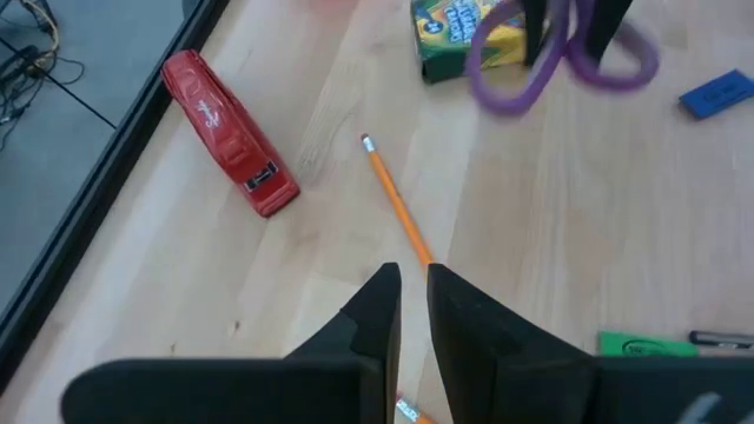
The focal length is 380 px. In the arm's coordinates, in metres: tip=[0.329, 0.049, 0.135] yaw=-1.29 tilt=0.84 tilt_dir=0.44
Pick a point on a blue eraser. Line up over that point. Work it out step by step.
Blue eraser: pixel (726, 90)
Spot straight below the gripper: (439, 348)
Offset right in the picture: about 0.200 m
Offset up in the picture: about 0.153 m
Picture right, in the arm's axes = (cos(yaw), sin(yaw)) = (cos(-1.29), sin(-1.29)) = (0.277, -0.961)
Picture up, in the arm's axes = (-sin(yaw), cos(yaw)) = (0.961, 0.277)
Move = offset right * picture right + offset up * picture up = 0.200 * (0.277, -0.961) + 0.153 * (0.961, 0.277) = (0.202, -0.150) m
Target = tip + move = (0.329, 0.049) + (0.202, -0.150) = (0.531, -0.101) m
Distance to move = sqrt(0.202^2 + (-0.150)^2) = 0.252 m
Lined up to begin with (within 0.02 m)? 0.252 >= 0.02, so no
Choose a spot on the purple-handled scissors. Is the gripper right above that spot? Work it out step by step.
Purple-handled scissors: pixel (577, 51)
Spot straight below the gripper: (439, 348)
Offset right in the picture: about 0.065 m
Offset up in the picture: about 0.086 m
Picture right, in the arm's axes = (cos(yaw), sin(yaw)) = (cos(-1.29), sin(-1.29)) = (0.277, -0.961)
Picture up, in the arm's axes = (-sin(yaw), cos(yaw)) = (0.961, 0.277)
Move = offset right * picture right + offset up * picture up = 0.065 * (0.277, -0.961) + 0.086 * (0.961, 0.277) = (0.101, -0.039) m
Target = tip + move = (0.329, 0.049) + (0.101, -0.039) = (0.430, 0.010) m
Distance to move = sqrt(0.101^2 + (-0.039)^2) = 0.108 m
Lined up (within 0.02 m)? 0.108 >= 0.02, so no
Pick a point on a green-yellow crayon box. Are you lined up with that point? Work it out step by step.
Green-yellow crayon box: pixel (445, 18)
Spot straight below the gripper: (439, 348)
Offset right in the picture: about 0.026 m
Offset up in the picture: about 0.242 m
Picture right, in the arm's axes = (cos(yaw), sin(yaw)) = (cos(-1.29), sin(-1.29)) = (0.277, -0.961)
Picture up, in the arm's axes = (-sin(yaw), cos(yaw)) = (0.961, 0.277)
Move = offset right * picture right + offset up * picture up = 0.026 * (0.277, -0.961) + 0.242 * (0.961, 0.277) = (0.240, 0.042) m
Target = tip + move = (0.329, 0.049) + (0.240, 0.042) = (0.569, 0.091) m
Distance to move = sqrt(0.240^2 + 0.042^2) = 0.244 m
Lined up (within 0.02 m)? 0.244 >= 0.02, so no
